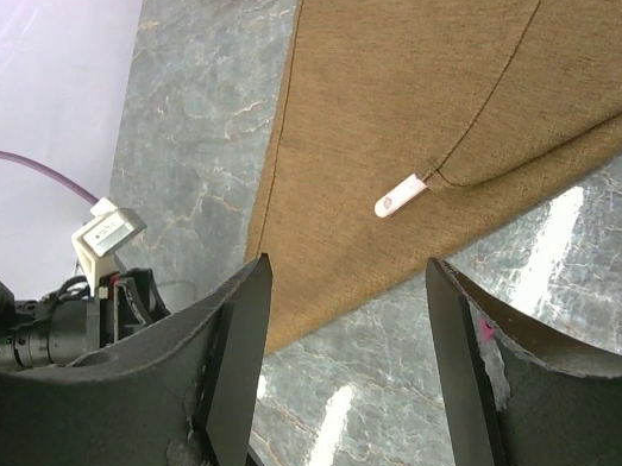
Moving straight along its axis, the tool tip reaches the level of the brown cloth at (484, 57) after 15 cm.
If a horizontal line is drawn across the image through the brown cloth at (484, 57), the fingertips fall below it.
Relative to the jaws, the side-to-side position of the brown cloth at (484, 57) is 8 cm right.
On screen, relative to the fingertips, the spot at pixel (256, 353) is lower.
